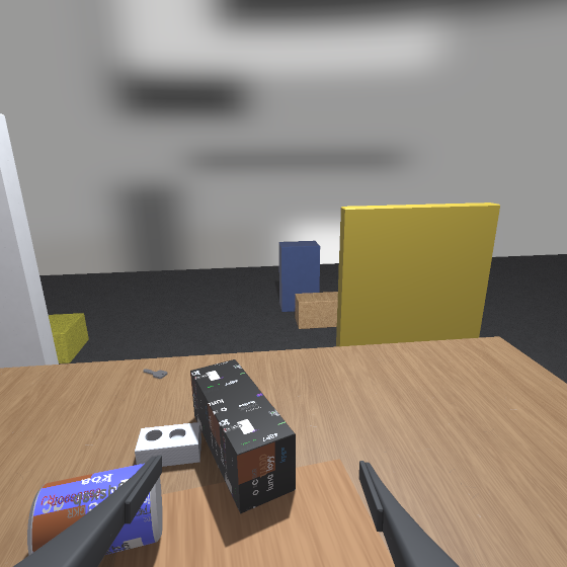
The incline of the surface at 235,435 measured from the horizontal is 0°.
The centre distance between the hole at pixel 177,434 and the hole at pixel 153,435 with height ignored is 3.1 cm.
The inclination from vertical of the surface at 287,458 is 0°.
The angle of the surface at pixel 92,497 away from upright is 68°.
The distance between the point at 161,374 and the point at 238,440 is 32.5 cm.
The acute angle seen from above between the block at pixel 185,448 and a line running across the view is 9°.
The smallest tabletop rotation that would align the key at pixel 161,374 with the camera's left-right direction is 24°.
